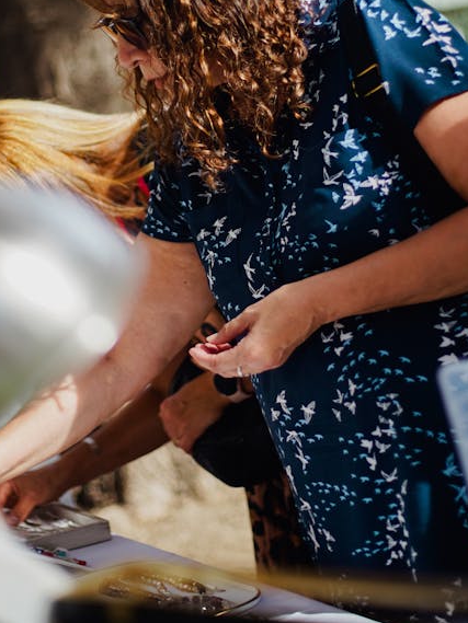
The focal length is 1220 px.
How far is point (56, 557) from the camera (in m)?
1.75
